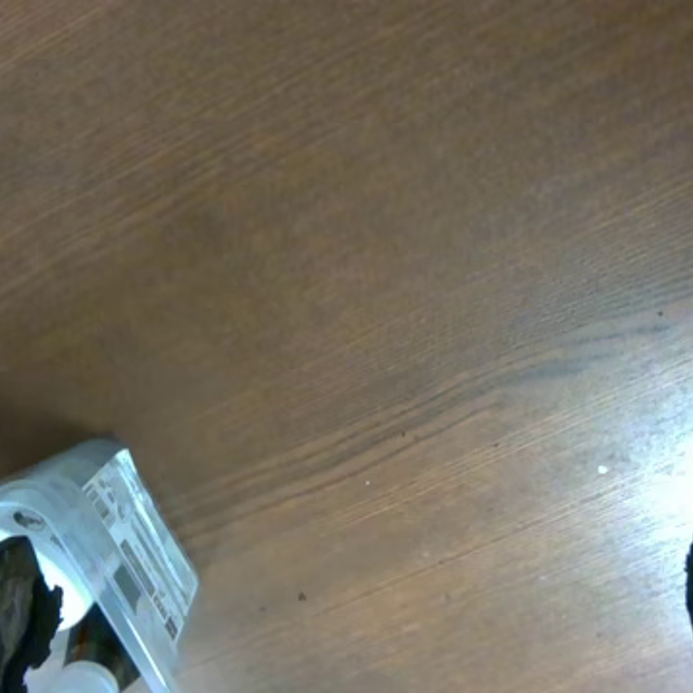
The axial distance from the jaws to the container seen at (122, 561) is 14.9 centimetres.
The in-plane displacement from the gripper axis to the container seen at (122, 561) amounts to 10.3 centimetres left and 14.1 centimetres down.
